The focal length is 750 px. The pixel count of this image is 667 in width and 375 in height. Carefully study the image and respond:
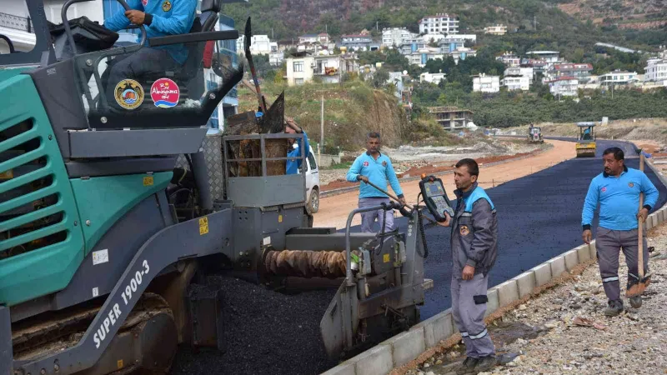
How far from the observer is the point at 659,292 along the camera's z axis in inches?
359

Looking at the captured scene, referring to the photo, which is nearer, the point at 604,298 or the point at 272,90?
the point at 604,298

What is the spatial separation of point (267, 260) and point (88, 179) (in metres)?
2.27

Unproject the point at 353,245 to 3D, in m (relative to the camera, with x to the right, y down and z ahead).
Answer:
(0.19, 0.55, 7.07)

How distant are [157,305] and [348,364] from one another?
157 centimetres

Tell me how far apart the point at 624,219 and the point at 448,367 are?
294 cm

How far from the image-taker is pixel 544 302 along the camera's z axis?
29.7 ft

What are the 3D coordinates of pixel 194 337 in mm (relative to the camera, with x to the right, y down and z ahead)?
(-1108, 1201, 5965)

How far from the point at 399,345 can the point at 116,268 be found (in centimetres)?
278

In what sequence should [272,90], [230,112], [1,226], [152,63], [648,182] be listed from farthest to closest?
1. [272,90]
2. [230,112]
3. [648,182]
4. [152,63]
5. [1,226]

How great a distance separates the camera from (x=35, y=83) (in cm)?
451

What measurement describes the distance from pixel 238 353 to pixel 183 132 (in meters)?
2.16

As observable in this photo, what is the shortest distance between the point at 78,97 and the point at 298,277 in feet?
9.87

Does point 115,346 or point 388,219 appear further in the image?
point 388,219

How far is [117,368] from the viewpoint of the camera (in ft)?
16.6

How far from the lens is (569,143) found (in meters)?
79.0

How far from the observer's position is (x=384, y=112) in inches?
2744

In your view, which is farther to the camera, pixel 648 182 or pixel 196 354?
pixel 648 182

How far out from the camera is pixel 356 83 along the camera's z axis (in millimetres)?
71062

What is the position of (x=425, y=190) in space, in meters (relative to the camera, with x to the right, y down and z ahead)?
(0.82, 0.03, 6.68)

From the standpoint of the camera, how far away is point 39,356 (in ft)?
14.6

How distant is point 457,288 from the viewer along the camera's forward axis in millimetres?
6594

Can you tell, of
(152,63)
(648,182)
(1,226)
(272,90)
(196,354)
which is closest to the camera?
(1,226)
